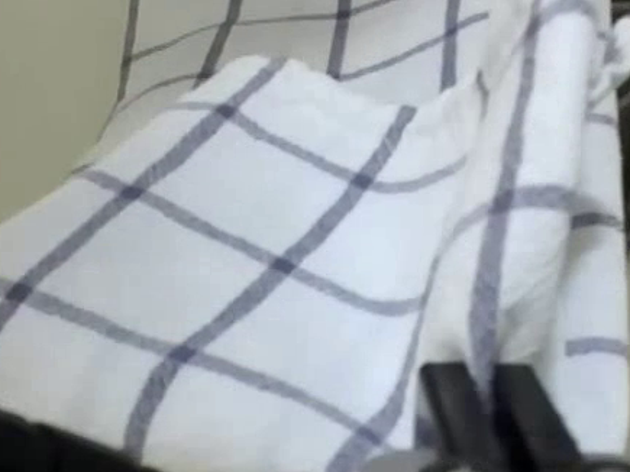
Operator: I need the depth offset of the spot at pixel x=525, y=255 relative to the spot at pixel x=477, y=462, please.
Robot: 3.5cm
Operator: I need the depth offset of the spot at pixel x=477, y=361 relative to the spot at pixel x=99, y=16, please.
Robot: -29.1cm
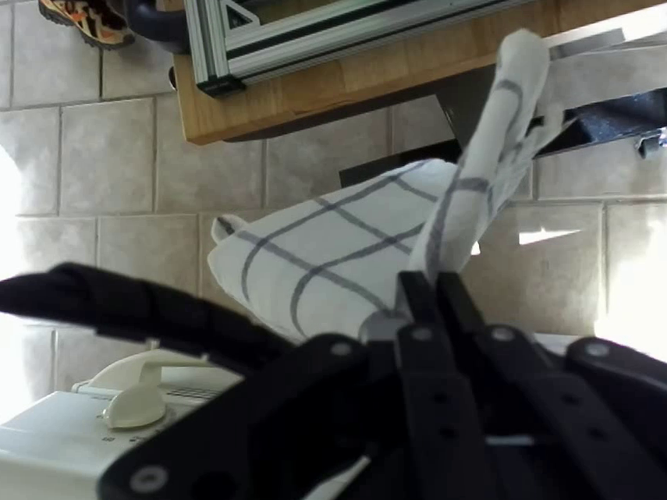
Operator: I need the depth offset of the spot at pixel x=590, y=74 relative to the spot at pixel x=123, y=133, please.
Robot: -32.4cm
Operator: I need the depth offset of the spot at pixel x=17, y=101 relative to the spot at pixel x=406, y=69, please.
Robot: 105.2cm
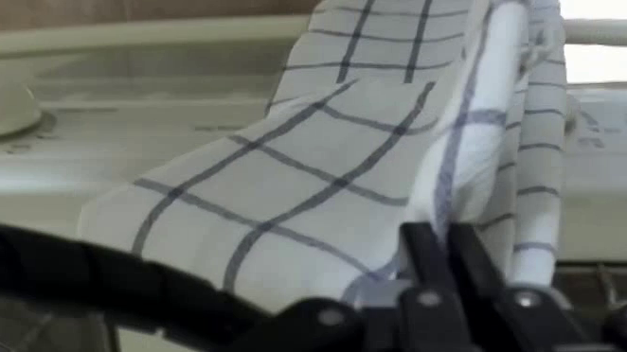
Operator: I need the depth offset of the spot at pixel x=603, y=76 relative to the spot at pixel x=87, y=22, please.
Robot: -76.6cm
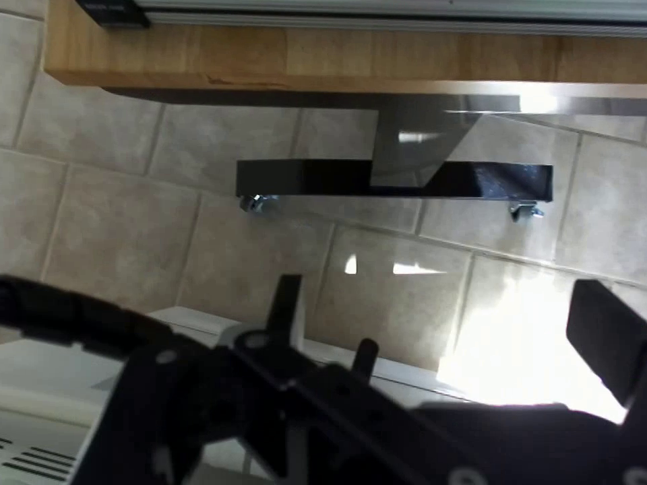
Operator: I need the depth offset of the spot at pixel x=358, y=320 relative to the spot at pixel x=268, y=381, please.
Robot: 97.2cm
